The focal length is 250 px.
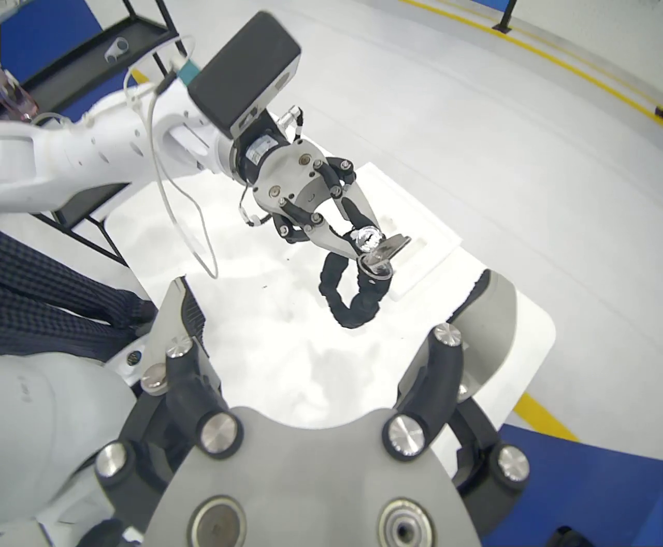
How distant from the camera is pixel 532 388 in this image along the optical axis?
967mm

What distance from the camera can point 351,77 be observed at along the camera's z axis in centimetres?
178.4

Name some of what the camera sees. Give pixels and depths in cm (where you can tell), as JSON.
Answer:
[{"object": "flat white slab", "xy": [430, 243], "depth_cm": 54.7}, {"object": "black sleeved cable", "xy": [352, 311]}]

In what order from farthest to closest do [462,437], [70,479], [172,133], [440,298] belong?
1. [440,298]
2. [70,479]
3. [172,133]
4. [462,437]

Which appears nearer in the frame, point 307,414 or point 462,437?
point 462,437

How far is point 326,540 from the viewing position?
0.045 m

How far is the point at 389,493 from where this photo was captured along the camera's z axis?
0.050m

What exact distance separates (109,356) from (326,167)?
1134 mm

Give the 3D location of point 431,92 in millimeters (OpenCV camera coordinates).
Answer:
(829, -1247, 1681)

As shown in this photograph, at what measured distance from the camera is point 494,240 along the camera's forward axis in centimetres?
122.8

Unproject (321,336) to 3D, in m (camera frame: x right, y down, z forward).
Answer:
(0.009, 0.147, 0.522)

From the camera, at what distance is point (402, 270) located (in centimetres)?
52.8

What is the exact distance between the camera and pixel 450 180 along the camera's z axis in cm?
138.9

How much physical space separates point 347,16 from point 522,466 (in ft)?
10.237

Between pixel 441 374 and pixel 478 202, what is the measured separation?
1564 millimetres

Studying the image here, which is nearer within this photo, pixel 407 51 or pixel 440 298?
pixel 440 298

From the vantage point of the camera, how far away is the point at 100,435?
0.354 meters

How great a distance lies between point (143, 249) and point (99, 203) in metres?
0.483
